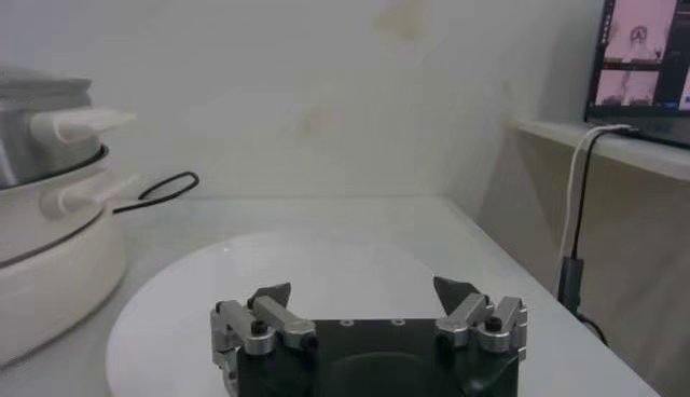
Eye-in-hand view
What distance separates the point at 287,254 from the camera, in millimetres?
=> about 464 millimetres
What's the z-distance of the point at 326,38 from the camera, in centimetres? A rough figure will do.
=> about 60 centimetres
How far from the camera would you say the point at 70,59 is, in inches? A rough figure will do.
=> about 22 inches
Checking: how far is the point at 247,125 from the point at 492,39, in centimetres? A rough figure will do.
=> about 46 centimetres
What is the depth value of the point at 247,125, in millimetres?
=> about 637 millimetres
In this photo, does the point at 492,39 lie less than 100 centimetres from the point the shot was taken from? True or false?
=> true
